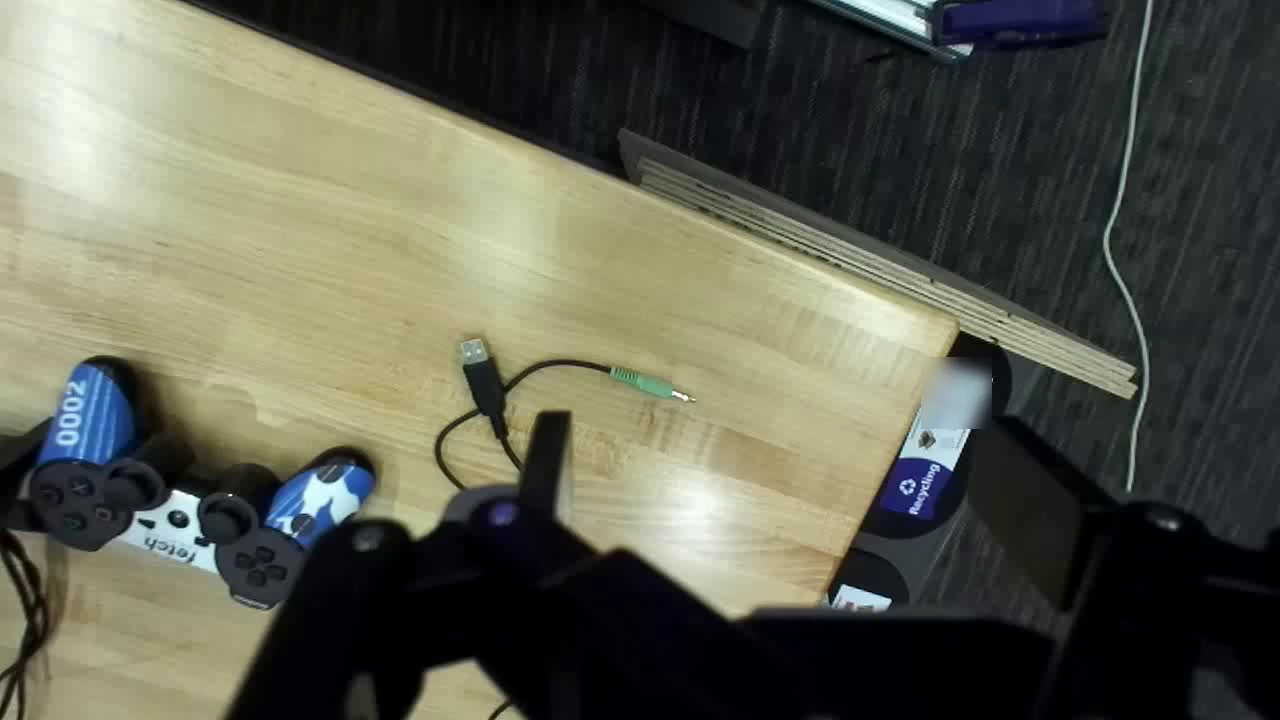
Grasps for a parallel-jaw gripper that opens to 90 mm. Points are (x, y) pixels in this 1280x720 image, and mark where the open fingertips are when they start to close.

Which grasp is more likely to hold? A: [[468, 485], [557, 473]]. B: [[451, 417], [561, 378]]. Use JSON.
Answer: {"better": "B", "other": "misses"}

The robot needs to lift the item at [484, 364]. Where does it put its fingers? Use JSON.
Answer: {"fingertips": [[460, 406], [548, 382]]}

